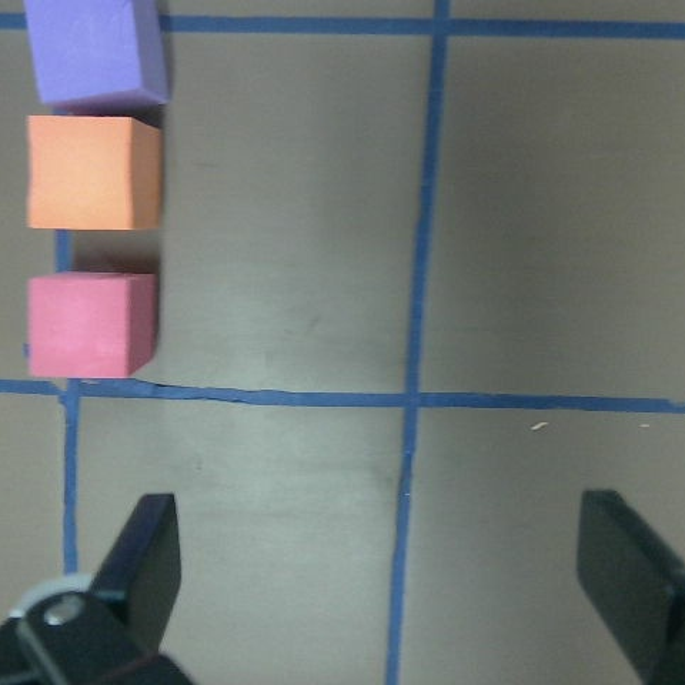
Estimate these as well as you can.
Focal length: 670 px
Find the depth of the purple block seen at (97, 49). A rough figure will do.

36 cm.

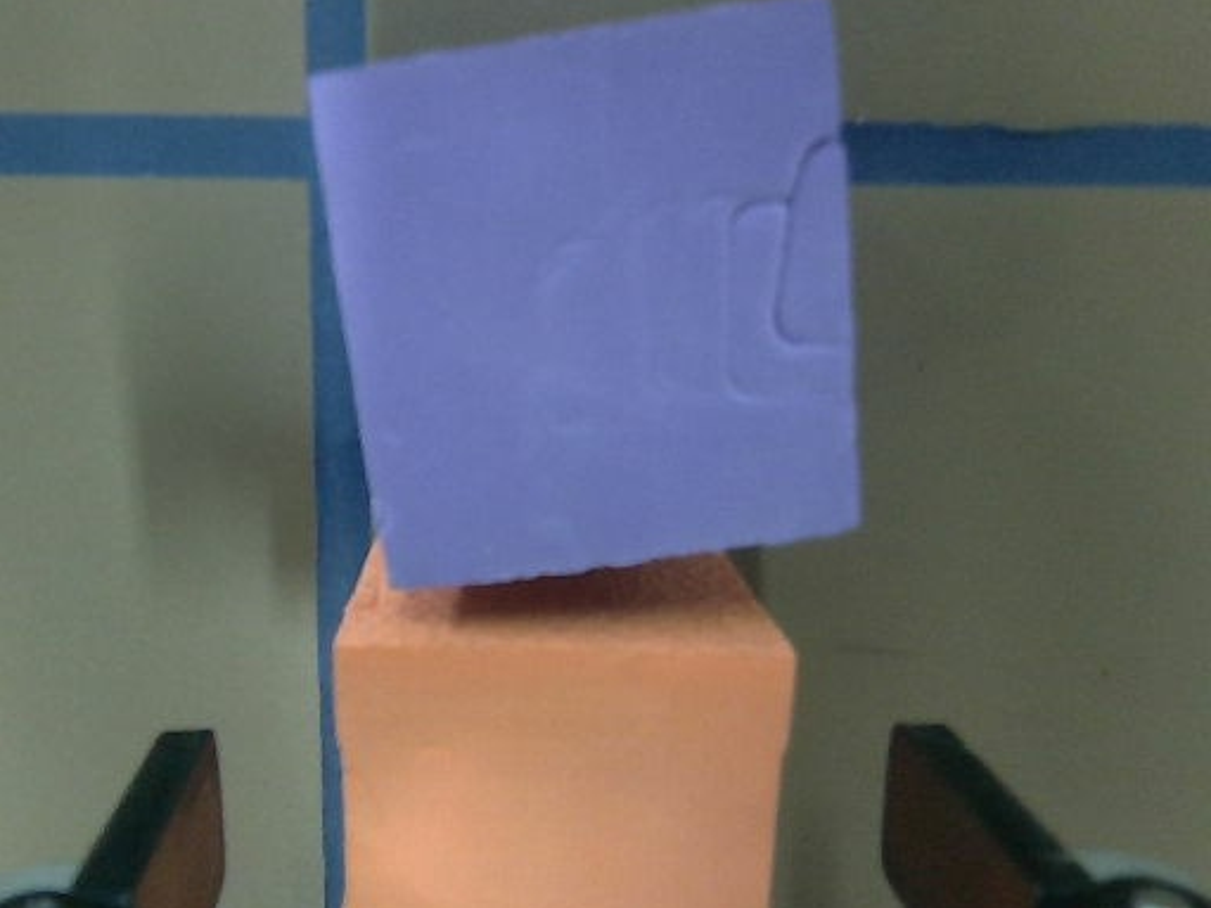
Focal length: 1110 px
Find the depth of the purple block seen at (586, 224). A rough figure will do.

12 cm.

